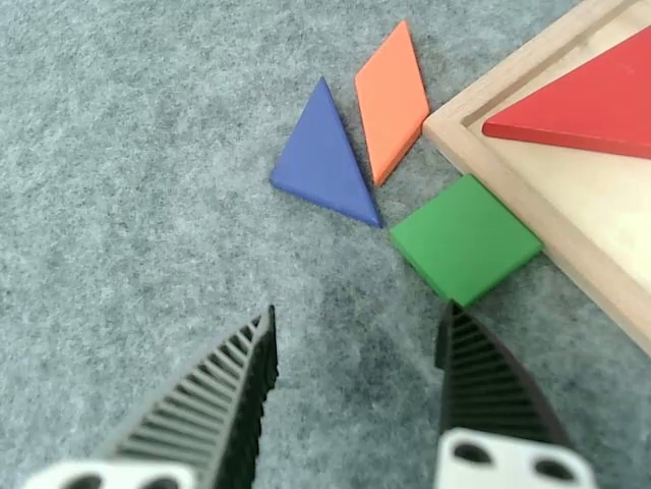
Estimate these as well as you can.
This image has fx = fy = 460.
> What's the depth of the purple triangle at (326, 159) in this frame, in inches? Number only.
6.8
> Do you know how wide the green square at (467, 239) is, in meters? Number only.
0.037
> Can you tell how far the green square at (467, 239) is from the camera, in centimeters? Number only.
15.3
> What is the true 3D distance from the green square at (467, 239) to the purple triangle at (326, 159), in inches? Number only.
2.3
